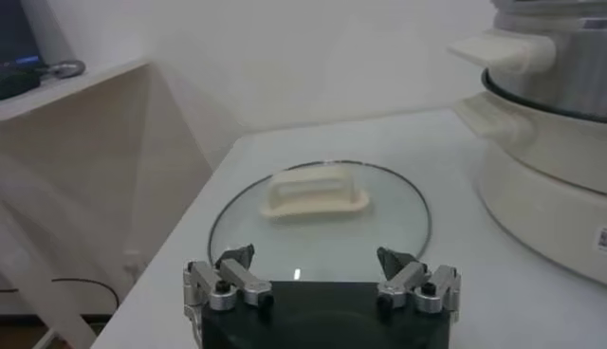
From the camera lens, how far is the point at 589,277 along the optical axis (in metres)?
0.259

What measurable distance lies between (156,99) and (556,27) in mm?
738

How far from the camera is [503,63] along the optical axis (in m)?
0.224

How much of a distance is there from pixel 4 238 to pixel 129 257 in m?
0.326

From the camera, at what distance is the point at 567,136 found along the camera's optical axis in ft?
0.743

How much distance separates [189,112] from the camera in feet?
2.404

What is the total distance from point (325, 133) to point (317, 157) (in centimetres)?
9.9

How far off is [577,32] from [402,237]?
0.233 m

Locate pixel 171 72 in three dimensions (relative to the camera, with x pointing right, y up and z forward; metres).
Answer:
(-0.298, 0.229, 0.689)

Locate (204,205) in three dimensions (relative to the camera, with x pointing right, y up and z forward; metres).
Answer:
(-0.160, -0.047, 0.495)

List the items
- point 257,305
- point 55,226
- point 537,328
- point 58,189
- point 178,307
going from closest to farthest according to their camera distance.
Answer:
point 257,305
point 537,328
point 178,307
point 58,189
point 55,226

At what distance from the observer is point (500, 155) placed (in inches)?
12.10

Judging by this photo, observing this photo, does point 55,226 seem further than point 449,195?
Yes

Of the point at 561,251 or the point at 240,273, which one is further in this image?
the point at 561,251

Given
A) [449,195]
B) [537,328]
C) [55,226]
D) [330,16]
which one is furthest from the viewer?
[55,226]

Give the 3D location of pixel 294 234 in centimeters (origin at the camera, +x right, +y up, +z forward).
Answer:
(-1.3, -7.4, 39.3)

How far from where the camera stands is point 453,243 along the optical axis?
1.094 ft

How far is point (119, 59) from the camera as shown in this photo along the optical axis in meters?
0.688

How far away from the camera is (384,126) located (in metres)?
0.610

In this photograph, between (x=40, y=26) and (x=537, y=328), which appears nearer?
(x=537, y=328)

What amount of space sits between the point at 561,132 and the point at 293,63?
1.660 feet

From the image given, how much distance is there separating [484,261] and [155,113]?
733mm

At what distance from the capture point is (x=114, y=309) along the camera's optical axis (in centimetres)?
120.9
